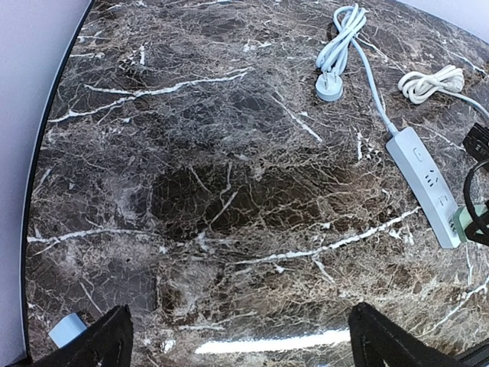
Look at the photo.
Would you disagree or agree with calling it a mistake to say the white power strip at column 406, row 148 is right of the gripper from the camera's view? disagree
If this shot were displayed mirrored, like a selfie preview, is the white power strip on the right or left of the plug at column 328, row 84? left
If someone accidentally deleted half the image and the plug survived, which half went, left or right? left
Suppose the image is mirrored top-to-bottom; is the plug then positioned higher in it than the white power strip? no
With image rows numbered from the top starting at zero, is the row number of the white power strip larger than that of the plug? yes
